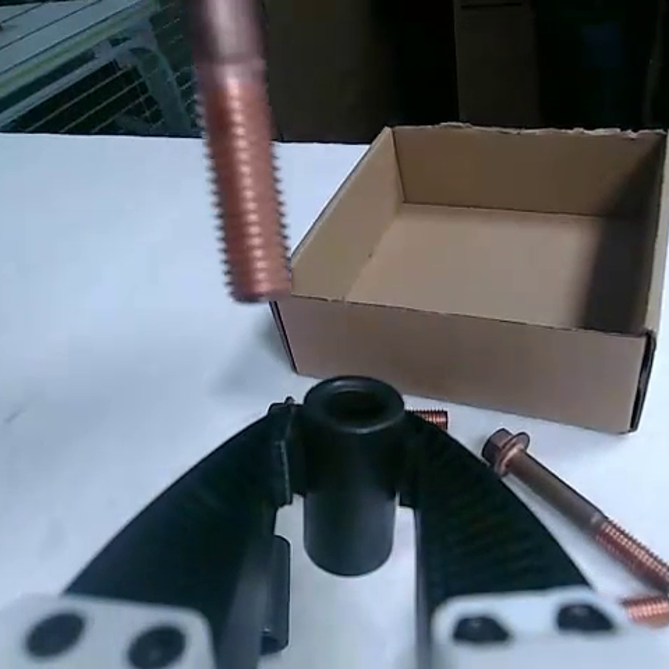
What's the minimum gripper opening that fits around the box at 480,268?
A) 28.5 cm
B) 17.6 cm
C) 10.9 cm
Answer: B
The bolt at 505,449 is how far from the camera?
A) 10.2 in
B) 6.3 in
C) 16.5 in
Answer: A
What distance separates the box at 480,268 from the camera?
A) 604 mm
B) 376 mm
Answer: B
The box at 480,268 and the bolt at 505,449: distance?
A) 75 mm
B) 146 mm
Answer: B
